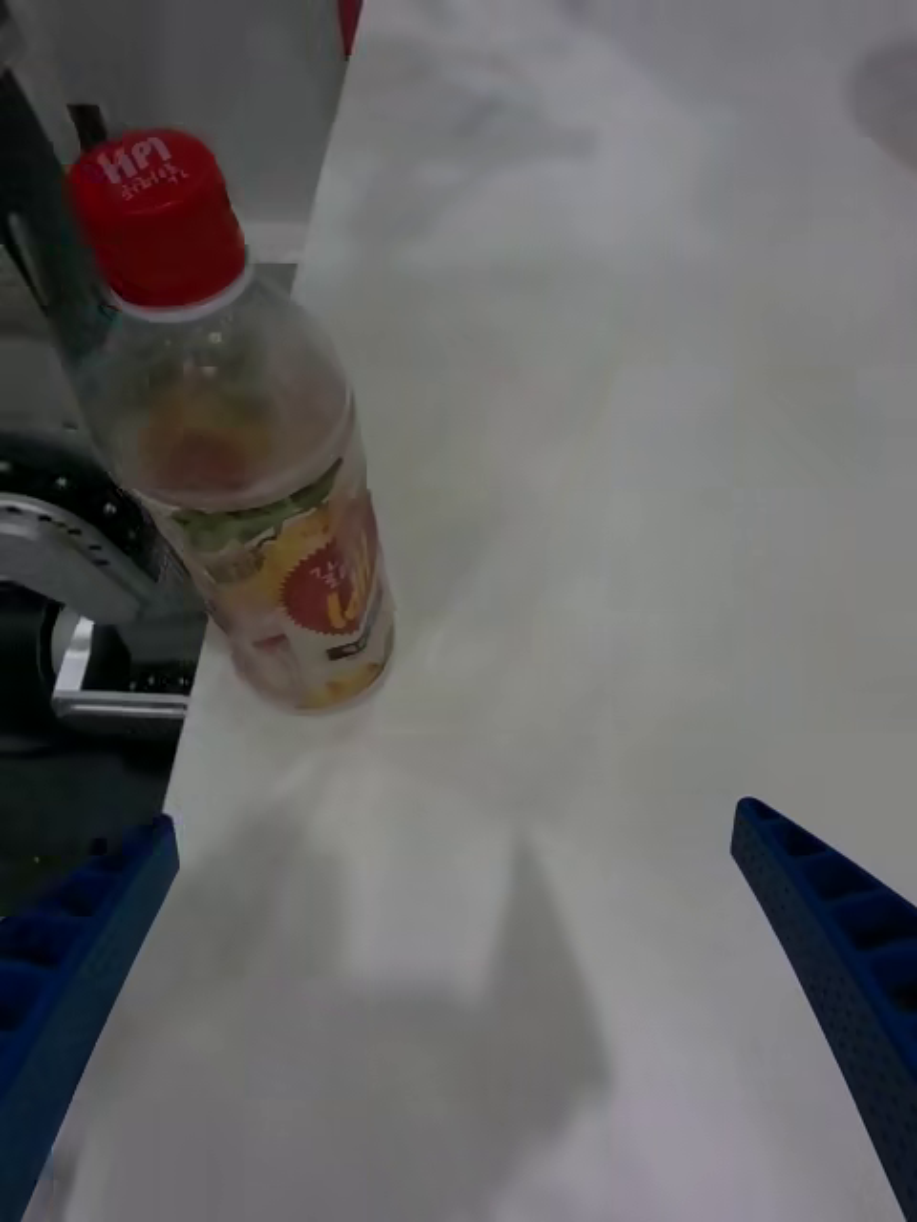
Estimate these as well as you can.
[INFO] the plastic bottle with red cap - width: 6 centimetres
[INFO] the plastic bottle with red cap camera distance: 17 centimetres
